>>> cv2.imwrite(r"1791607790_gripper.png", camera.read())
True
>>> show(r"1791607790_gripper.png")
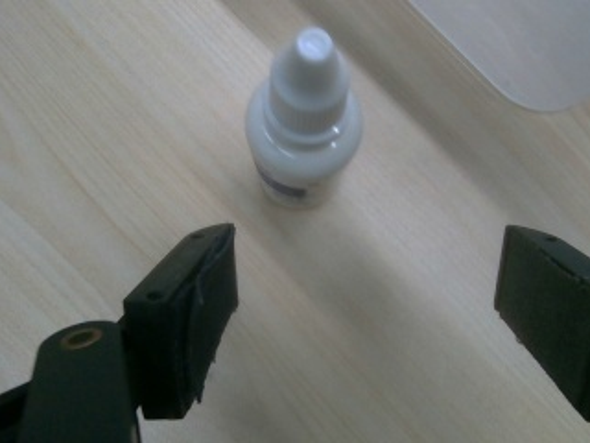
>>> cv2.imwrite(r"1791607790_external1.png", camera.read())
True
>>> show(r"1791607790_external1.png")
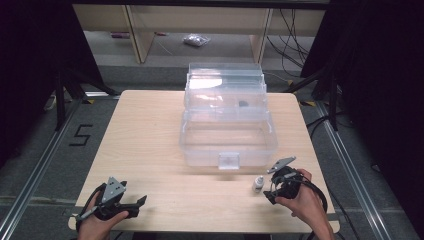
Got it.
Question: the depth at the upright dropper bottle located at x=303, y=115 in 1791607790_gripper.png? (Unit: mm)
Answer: 87

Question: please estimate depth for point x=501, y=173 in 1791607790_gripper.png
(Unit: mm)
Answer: 152

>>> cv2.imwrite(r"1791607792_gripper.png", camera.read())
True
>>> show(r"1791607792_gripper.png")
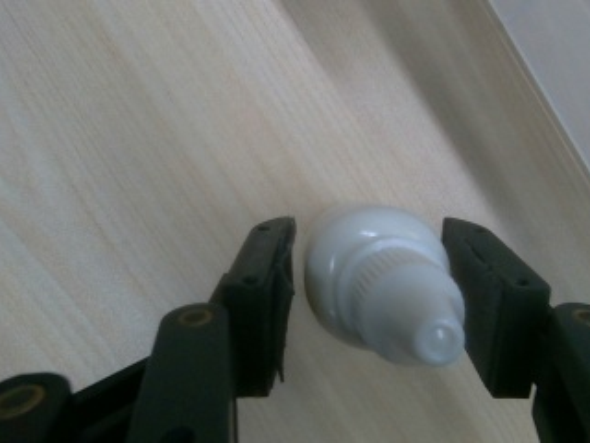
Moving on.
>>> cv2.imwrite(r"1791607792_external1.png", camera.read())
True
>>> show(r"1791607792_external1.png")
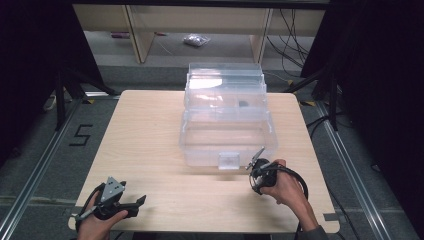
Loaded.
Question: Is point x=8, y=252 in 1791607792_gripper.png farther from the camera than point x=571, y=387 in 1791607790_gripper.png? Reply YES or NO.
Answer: YES

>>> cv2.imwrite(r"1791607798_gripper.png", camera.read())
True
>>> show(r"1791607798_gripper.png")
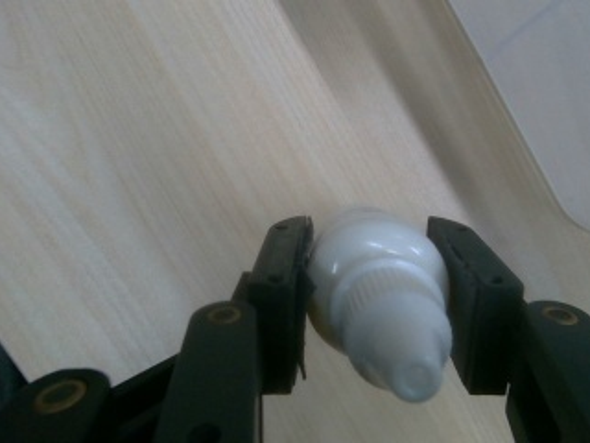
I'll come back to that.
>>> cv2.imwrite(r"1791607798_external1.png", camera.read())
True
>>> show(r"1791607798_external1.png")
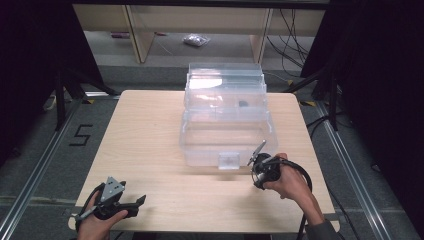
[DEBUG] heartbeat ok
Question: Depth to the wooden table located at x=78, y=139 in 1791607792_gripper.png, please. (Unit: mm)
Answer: 126

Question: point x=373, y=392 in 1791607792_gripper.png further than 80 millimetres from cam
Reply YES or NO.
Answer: YES

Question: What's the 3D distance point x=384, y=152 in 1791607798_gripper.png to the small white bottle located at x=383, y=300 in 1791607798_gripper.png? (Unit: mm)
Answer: 93

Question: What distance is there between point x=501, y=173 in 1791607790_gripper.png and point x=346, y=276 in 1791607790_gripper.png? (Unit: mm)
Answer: 74

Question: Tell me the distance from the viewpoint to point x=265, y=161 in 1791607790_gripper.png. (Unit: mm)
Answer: 105

